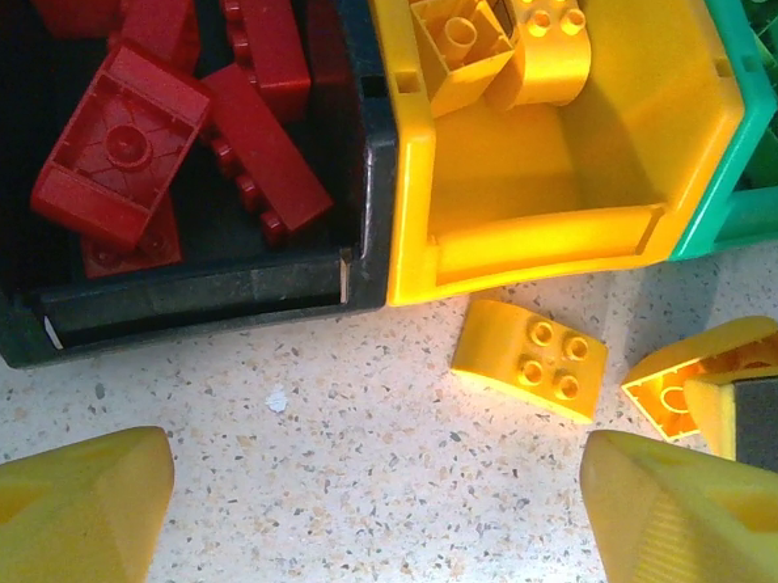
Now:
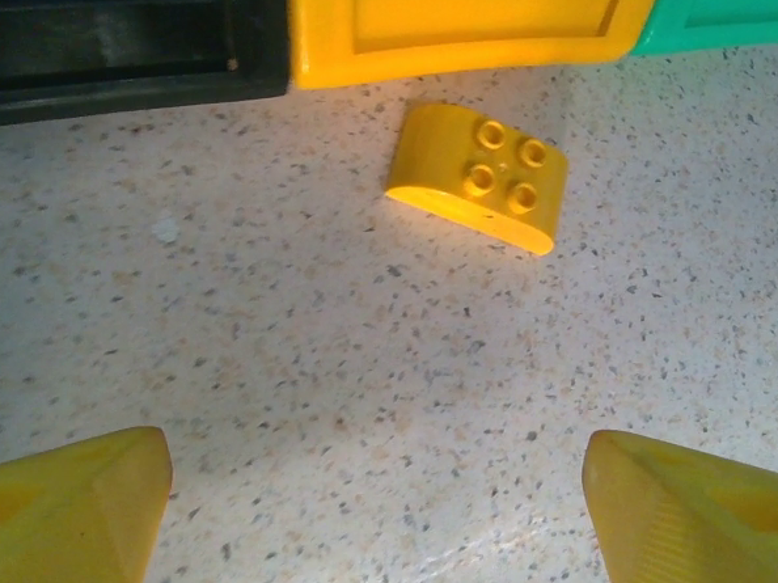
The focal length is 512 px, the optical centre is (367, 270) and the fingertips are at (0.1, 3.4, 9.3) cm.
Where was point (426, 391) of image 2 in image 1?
[478, 542]
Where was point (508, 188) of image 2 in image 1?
[555, 376]
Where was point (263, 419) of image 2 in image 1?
[345, 561]
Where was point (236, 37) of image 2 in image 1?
[348, 278]
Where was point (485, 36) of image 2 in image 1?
[541, 261]
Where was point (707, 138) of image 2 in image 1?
[740, 311]
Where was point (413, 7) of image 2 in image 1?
[485, 250]
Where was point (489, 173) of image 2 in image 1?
[538, 368]
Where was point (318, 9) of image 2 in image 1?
[412, 264]
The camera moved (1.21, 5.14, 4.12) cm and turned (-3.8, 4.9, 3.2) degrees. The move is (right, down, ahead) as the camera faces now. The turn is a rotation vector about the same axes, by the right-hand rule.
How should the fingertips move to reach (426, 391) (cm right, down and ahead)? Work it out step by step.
Same point in image 1: (478, 542)
Lens distortion: small
Without the rotation = (478, 542) rotated by (3.8, -4.9, -3.2) degrees = (443, 491)
Parallax in y = 491 − 391 = 100 px
Pixels from centre = 491 − 270 = 221 px
Depth = (focal length × move down − pixels from centre × move ahead) / parallax = (512 × 5.14 − 221 × 4.12) / 100 = (2631.68 − 910.52) / 100 = 1721.16 / 100 = 17.2 cm
Right of the camera = (x − centre x) × depth / focal length = (426 − 367) × 17.2 / 512 = 2.0 cm
Down from the camera = (y − centre y) × depth / focal length = (391 − 270) × 17.2 / 512 = 4.1 cm
From the fingertips = (right, down, depth) − fingertips = (2.0, 4.1, 17.2) − (0.1, 3.4, 9.3) = (1.9, 0.7, 7.9) cm
Would the fingertips close on that exact spot? no
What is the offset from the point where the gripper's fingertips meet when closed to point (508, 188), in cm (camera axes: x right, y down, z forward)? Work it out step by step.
Same point in image 1: (555, 376)
Lens distortion: small
Without the rotation = (555, 376) rotated by (3.8, -4.9, -3.2) degrees = (509, 330)
Parallax in y = 330 − 188 = 142 px
Pixels from centre = 330 − 270 = 60 px
Depth = (focal length × move down − pixels from centre × move ahead) / parallax = (512 × 5.14 − 60 × 4.12) / 142 = (2631.68 − 247.2) / 142 = 2384.48 / 142 = 16.8 cm
Right of the camera = (x − centre x) × depth / focal length = (508 − 367) × 16.8 / 512 = 4.6 cm
Down from the camera = (y − centre y) × depth / focal length = (188 − 270) × 16.8 / 512 = -2.7 cm
From the fingertips = (right, down, depth) − fingertips = (4.6, -2.7, 16.8) − (0.1, 3.4, 9.3) = (4.5, -6.1, 7.5) cm
Would the fingertips close on that exact spot? no
